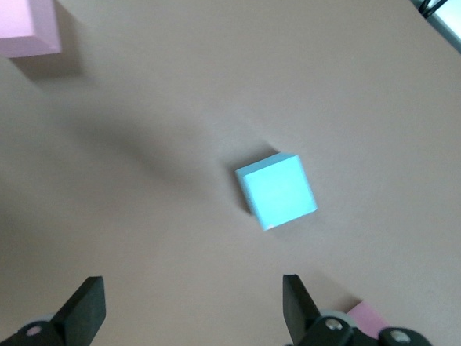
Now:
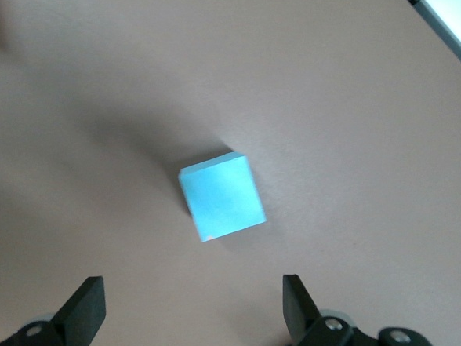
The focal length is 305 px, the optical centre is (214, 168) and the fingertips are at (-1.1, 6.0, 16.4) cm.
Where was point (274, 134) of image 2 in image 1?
[313, 135]
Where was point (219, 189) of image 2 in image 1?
[277, 184]
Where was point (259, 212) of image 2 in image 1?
[311, 202]
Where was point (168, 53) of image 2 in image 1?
[220, 71]
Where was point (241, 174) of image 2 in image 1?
[294, 171]
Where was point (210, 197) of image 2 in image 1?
[269, 191]
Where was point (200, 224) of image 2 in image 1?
[262, 215]
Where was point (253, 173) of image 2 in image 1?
[304, 169]
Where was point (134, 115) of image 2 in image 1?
[194, 126]
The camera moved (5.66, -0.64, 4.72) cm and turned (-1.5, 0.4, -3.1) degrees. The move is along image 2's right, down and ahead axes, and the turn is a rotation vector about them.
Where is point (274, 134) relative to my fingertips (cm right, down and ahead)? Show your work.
Same point in image 1: (313, 135)
Lens distortion: small
Corrected for the turn = (313, 135) rotated by (1.5, -0.4, 3.1) degrees = (313, 132)
Disparity in x = 313 - 274 = 39 px
Pixels from centre = 313 - 214 = 99 px
Depth = (focal length * move right - pixels from centre * move ahead) / disparity = (305 * 5.66 - 99 * 4.72) / 39 = (1726.3 - 467.28) / 39 = 1259.02 / 39 = 32.3 cm
Right of the camera = (x - centre x) * depth / focal length = (274 - 214) * 32.3 / 305 = 6.4 cm
Down from the camera = (y - centre y) * depth / focal length = (134 - 168) * 32.3 / 305 = -3.6 cm
Offset = (right, down, depth) - fingertips = (6.4, -3.6, 32.3) - (-1.1, 6.0, 16.4) = (7.5, -9.6, 15.9) cm
Between the fingers? no
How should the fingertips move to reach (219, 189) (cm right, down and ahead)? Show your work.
Same point in image 1: (277, 184)
Lens distortion: small
Corrected for the turn = (277, 184) rotated by (1.5, -0.4, 3.1) degrees = (274, 179)
Disparity in x = 274 - 219 = 55 px
Pixels from centre = 274 - 214 = 60 px
Depth = (focal length * move right - pixels from centre * move ahead) / disparity = (305 * 5.66 - 60 * 4.72) / 55 = (1726.3 - 283.2) / 55 = 1443.1 / 55 = 26.2 cm
Right of the camera = (x - centre x) * depth / focal length = (219 - 214) * 26.2 / 305 = 0.4 cm
Down from the camera = (y - centre y) * depth / focal length = (189 - 168) * 26.2 / 305 = 1.8 cm
Offset = (right, down, depth) - fingertips = (0.4, 1.8, 26.2) - (-1.1, 6.0, 16.4) = (1.5, -4.2, 9.8) cm
Between the fingers? no
